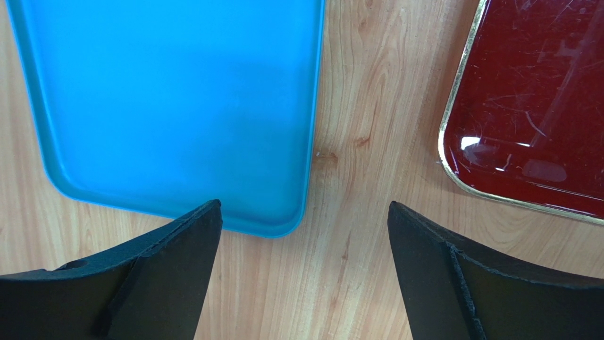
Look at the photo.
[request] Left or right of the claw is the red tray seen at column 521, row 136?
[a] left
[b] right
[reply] [b] right
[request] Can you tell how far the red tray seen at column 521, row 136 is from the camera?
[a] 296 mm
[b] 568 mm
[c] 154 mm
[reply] [c] 154 mm
